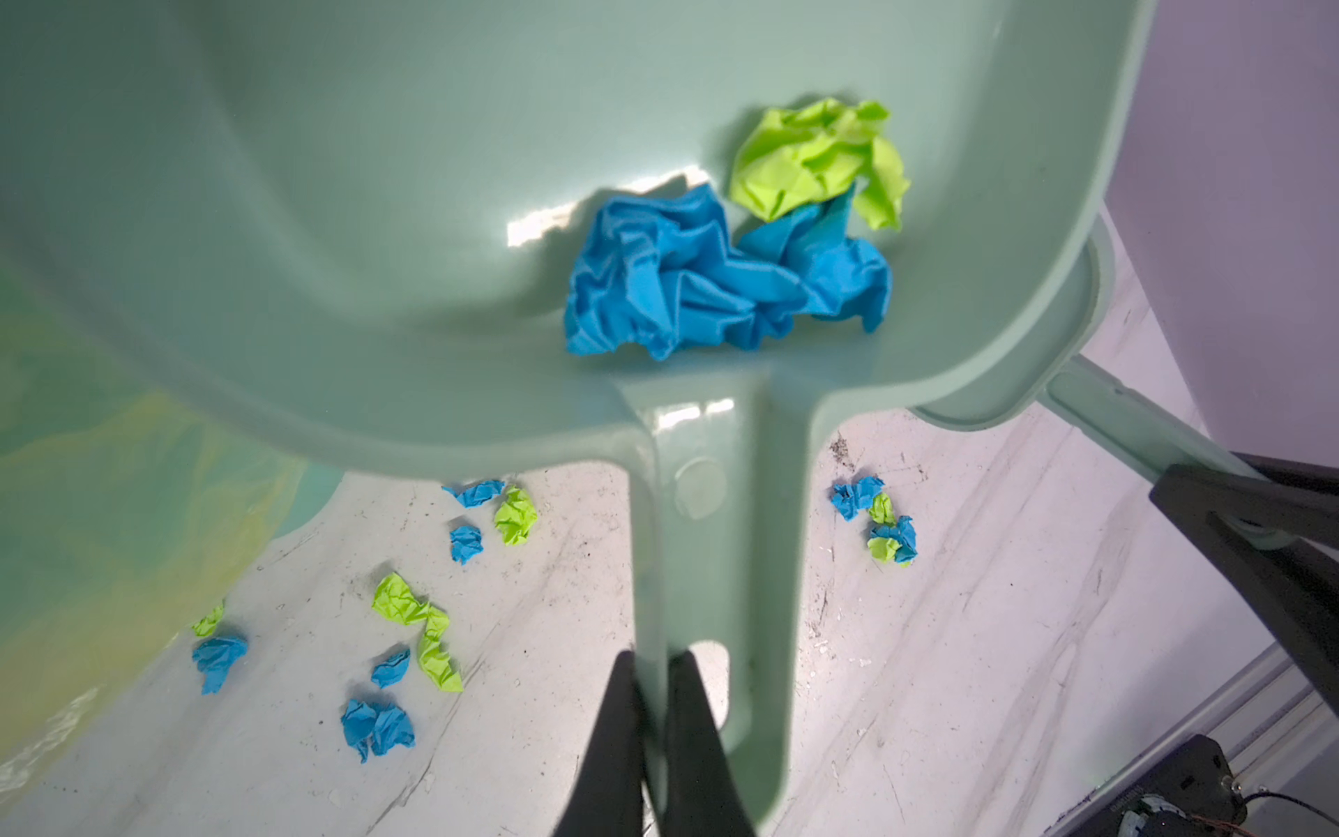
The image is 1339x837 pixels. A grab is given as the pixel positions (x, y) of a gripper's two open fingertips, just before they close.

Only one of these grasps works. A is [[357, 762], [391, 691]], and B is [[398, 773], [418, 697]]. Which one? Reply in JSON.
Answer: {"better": "A", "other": "slips"}

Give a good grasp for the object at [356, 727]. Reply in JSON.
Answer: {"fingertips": [[331, 754], [418, 693]]}

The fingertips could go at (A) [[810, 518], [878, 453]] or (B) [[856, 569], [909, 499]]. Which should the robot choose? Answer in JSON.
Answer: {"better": "B", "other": "slips"}

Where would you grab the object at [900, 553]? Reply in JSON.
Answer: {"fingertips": [[864, 461], [889, 579]]}

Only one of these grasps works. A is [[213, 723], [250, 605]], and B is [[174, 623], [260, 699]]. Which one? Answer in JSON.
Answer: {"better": "A", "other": "blocked"}

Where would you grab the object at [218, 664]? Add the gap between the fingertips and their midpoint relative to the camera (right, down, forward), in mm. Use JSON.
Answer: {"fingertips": [[199, 718], [239, 606]], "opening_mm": 63, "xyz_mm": [-271, 144, 291]}

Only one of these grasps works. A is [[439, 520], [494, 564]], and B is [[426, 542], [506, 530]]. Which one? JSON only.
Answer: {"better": "A", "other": "blocked"}

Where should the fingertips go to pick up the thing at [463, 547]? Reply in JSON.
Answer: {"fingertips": [[439, 543], [494, 544]]}

